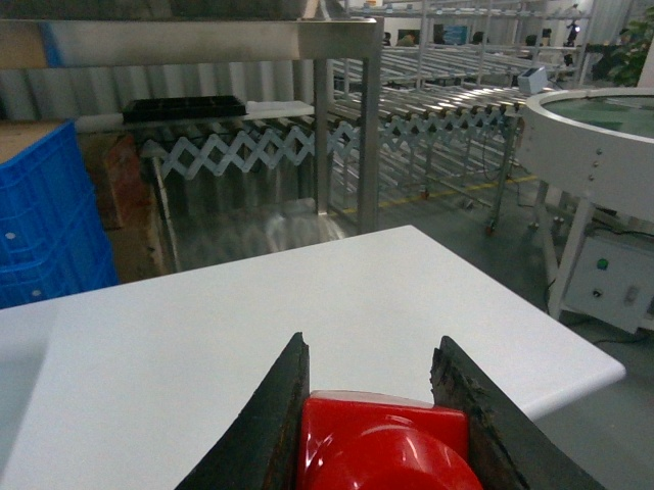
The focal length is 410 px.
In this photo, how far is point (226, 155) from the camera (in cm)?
161.0

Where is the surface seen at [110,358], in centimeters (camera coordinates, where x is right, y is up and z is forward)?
(-29.4, -13.8, 53.9)

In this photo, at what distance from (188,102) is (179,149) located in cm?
38.4

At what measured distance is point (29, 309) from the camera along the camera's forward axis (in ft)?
2.046

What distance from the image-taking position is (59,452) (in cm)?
41.7

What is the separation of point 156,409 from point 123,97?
1999mm

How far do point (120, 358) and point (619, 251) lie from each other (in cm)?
154.8

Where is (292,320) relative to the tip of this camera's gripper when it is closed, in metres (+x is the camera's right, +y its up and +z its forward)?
(-0.070, -0.076, 0.513)

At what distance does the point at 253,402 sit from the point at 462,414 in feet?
0.130

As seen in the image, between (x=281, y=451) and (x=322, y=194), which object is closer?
(x=281, y=451)

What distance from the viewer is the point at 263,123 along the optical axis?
5.696ft

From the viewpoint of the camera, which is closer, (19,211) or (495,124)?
(19,211)

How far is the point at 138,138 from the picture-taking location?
1516mm

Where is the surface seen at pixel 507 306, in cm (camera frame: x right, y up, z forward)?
(27.4, -8.2, 64.0)

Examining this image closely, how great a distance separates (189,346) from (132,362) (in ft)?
0.239

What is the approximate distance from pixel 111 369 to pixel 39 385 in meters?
0.081

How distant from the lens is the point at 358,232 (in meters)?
1.291

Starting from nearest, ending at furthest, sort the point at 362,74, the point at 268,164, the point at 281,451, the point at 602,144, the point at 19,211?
1. the point at 281,451
2. the point at 19,211
3. the point at 362,74
4. the point at 602,144
5. the point at 268,164

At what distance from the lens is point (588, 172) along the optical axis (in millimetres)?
1391

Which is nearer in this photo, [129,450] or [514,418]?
[514,418]

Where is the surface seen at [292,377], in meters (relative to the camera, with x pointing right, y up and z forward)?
(-0.008, -0.024, 0.079)

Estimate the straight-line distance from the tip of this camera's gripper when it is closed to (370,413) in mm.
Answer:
29

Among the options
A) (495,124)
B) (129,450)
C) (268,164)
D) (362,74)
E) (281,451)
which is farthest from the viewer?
(495,124)

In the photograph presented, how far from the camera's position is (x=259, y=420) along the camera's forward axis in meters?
0.069

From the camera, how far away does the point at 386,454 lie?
6.6 cm

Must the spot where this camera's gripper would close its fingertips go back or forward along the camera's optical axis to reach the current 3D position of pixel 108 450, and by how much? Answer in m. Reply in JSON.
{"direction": "forward", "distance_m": 0.318}

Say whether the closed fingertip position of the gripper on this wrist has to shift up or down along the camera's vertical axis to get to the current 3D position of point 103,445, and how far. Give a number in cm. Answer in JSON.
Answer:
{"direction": "down", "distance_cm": 17.6}
